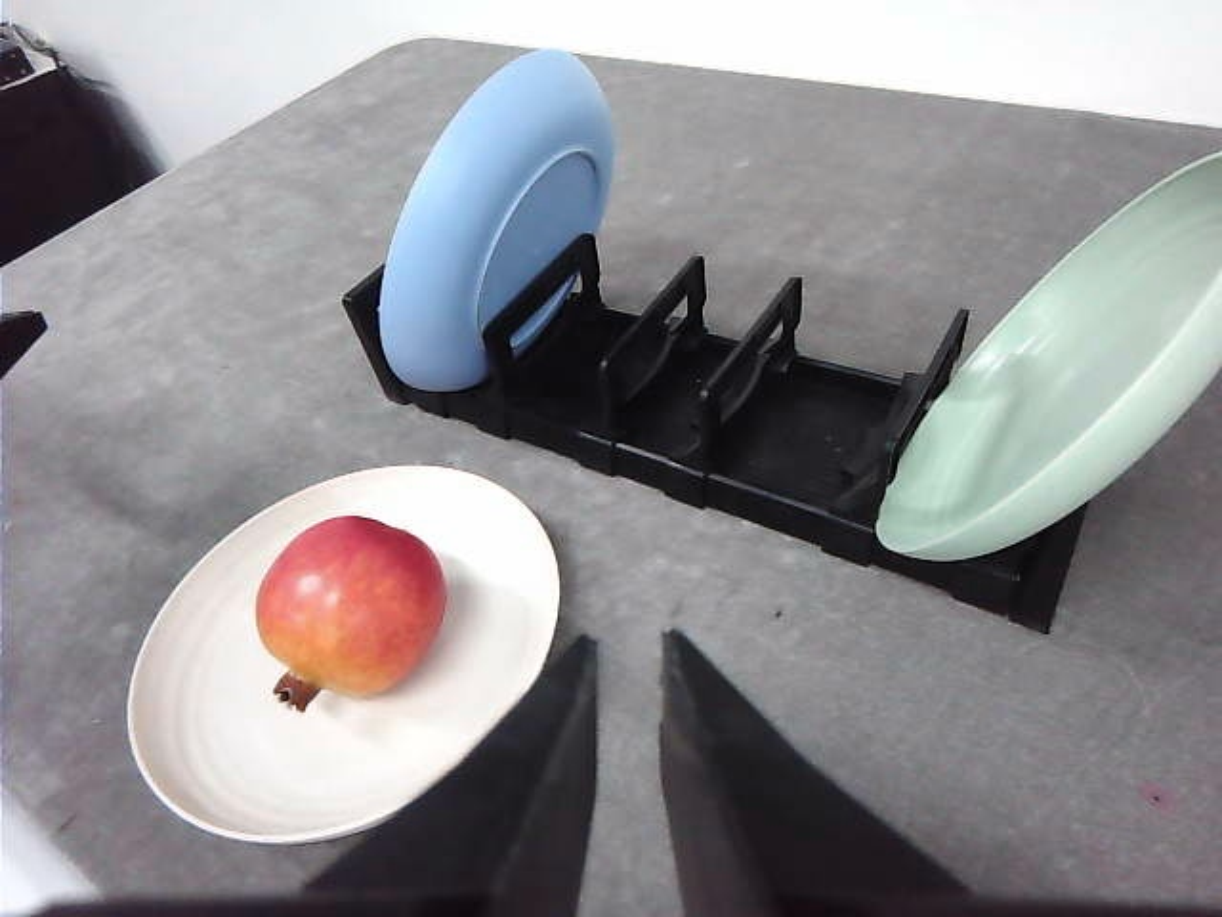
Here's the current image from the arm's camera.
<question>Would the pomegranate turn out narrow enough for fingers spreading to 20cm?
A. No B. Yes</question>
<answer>B</answer>
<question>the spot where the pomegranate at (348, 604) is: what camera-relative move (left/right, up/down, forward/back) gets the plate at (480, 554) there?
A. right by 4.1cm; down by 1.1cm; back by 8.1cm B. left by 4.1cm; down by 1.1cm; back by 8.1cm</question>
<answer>B</answer>
